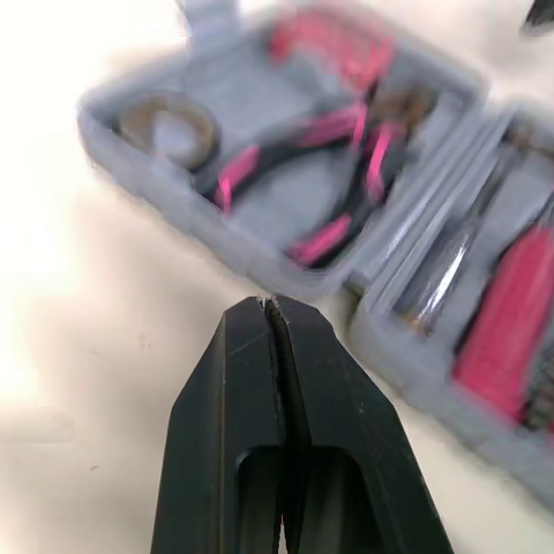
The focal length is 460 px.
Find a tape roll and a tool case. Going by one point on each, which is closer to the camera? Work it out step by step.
Tape roll: pixel (144, 120), depth ≈ 18.3 cm
Tool case: pixel (224, 69), depth ≈ 21.9 cm
Compare the depths: 18.3 < 21.9
Closer: tape roll
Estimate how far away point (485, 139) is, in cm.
23.2
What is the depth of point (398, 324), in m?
0.15
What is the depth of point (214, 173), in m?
0.18
